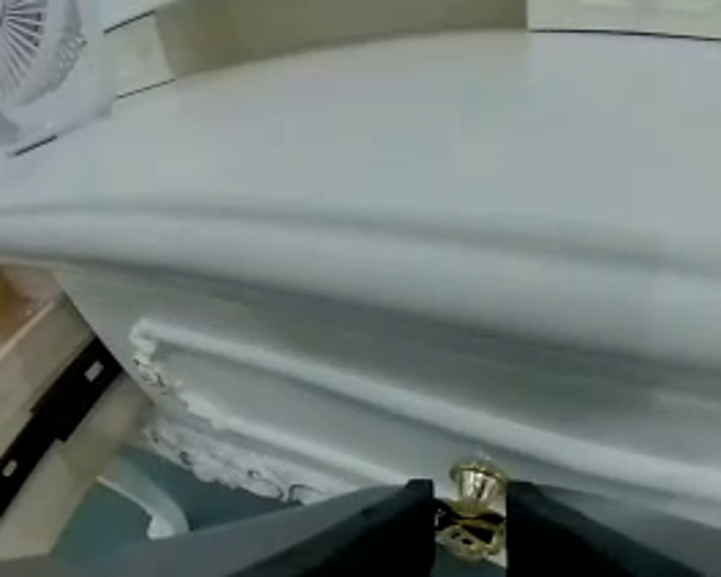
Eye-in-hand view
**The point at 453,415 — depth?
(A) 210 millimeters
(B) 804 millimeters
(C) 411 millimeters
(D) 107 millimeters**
D

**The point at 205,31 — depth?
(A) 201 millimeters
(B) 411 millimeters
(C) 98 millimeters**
B

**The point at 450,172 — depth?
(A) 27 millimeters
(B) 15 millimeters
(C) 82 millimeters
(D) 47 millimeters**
C

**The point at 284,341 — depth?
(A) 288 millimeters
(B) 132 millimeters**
B

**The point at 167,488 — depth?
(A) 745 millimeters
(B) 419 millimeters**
A

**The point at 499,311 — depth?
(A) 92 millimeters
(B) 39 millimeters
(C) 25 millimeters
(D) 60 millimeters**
D

